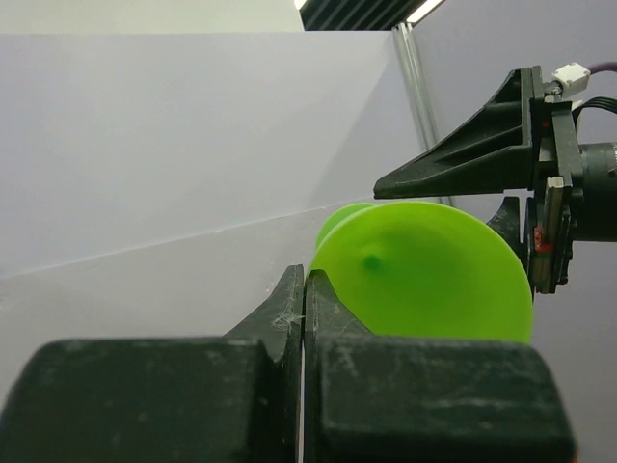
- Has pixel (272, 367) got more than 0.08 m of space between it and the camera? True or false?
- false
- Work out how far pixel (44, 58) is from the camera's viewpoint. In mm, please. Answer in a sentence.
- Seen from the camera, pixel (44, 58) lies at a depth of 557 mm.
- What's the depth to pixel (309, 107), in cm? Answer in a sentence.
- Pixel (309, 107) has a depth from the camera of 74.3 cm.
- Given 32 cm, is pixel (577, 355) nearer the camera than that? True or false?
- false
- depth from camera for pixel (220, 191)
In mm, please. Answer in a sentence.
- Pixel (220, 191) appears at a camera distance of 652 mm.
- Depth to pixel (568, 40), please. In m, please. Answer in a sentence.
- Pixel (568, 40) sits 0.594 m from the camera.
